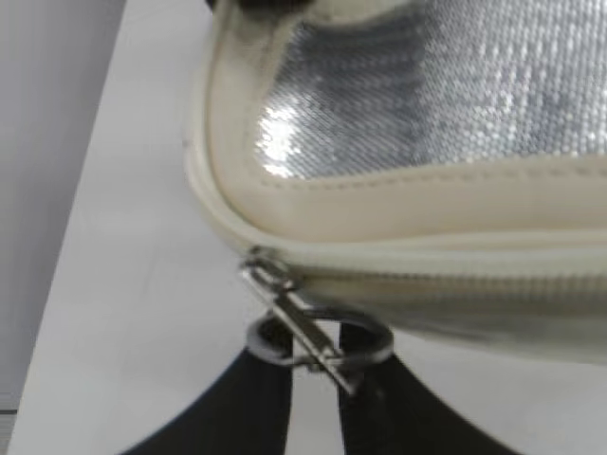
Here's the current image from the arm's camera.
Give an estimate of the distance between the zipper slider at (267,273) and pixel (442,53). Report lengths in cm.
roughly 5.7 cm
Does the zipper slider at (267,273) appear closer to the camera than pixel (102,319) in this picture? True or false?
true
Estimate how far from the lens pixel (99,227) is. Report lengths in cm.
About 33.7 cm from the camera.
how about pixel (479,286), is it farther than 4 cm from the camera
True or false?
true
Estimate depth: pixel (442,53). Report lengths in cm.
The camera is 9.7 cm from pixel (442,53).
